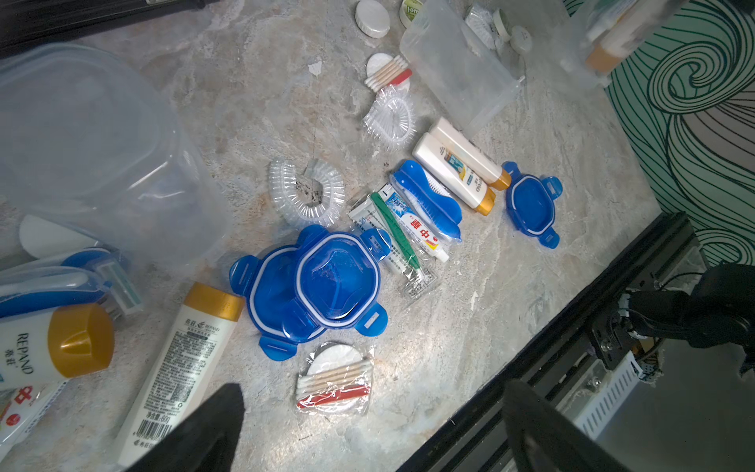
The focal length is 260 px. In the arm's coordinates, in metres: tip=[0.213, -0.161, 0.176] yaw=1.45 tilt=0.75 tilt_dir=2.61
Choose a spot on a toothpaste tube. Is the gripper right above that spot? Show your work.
Toothpaste tube: at (417, 223)
Spot straight below the gripper: (311, 336)
Offset right in the image ≈ 0.115 m
Offset up in the image ≈ 0.110 m
Image right, in the arm's axes = (cos(yaw), sin(yaw)) = (cos(1.45), sin(1.45)) = (0.121, 0.993)
Image up, in the arm's axes = (-sin(yaw), cos(yaw)) = (-0.993, 0.121)
Move = offset right · image right + offset up · image up = 0.115 · (0.121, 0.993) + 0.110 · (-0.993, 0.121) = (-0.095, 0.128) m
New position = tip + move = (0.213, -0.161) + (-0.095, 0.128) = (0.118, -0.033) m
Distance to move = √((-0.095)² + 0.128²) = 0.159 m
Lined up (within 0.02 m)? 0.159 ≥ 0.02, so no
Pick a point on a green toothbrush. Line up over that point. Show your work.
Green toothbrush: at (394, 229)
Spot straight below the gripper: (311, 336)
Offset right in the image ≈ 0.084 m
Offset up in the image ≈ 0.101 m
Image right, in the arm's axes = (cos(yaw), sin(yaw)) = (cos(1.45), sin(1.45)) = (0.121, 0.993)
Image up, in the arm's axes = (-sin(yaw), cos(yaw)) = (-0.993, 0.121)
Move = offset right · image right + offset up · image up = 0.084 · (0.121, 0.993) + 0.101 · (-0.993, 0.121) = (-0.090, 0.096) m
New position = tip + move = (0.213, -0.161) + (-0.090, 0.096) = (0.123, -0.065) m
Distance to move = √((-0.090)² + 0.096²) = 0.132 m
Lined up already (within 0.02 m)? 0.132 ≥ 0.02, so no
